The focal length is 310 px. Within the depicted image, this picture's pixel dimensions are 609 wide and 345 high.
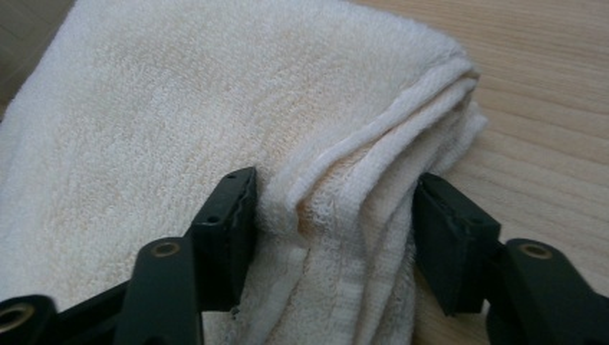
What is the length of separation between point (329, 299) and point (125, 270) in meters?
0.051

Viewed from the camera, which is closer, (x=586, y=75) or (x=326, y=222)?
(x=326, y=222)

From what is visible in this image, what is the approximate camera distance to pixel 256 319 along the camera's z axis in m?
0.073

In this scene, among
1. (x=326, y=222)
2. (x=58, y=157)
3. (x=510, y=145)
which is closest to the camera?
(x=326, y=222)

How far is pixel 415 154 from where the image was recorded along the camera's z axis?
0.079m

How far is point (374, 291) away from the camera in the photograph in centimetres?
7.5

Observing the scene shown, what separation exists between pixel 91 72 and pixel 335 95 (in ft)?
0.246

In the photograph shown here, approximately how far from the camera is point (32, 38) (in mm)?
193

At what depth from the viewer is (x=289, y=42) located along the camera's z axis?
0.264 ft

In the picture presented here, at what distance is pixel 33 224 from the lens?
0.086 meters

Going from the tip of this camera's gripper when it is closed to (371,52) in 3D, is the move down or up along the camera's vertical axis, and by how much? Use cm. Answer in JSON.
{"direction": "up", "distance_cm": 3.5}

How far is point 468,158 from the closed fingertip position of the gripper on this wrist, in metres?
0.052

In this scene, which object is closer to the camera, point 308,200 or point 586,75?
point 308,200

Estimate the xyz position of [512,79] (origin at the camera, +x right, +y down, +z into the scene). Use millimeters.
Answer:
(81, -36, 120)

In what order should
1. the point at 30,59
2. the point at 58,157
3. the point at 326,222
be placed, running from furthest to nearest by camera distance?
the point at 30,59
the point at 58,157
the point at 326,222

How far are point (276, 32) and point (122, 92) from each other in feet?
0.159

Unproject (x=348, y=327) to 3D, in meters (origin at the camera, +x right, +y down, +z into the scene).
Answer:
(0.010, 0.035, 0.071)

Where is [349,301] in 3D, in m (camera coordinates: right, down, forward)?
(0.010, 0.029, 0.070)

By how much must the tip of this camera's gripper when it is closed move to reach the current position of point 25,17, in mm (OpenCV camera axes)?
(-176, -99, 74)

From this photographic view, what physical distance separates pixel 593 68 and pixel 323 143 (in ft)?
0.373

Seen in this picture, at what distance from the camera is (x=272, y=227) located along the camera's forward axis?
0.075m

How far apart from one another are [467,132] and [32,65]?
0.253 metres

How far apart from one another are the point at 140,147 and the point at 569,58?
153 millimetres

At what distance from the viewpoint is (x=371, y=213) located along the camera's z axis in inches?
2.79

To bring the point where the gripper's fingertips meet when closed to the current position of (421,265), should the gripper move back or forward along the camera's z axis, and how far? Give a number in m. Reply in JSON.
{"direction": "back", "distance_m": 0.031}

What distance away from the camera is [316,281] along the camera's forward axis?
7.2 centimetres

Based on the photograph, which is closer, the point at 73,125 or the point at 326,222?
the point at 326,222
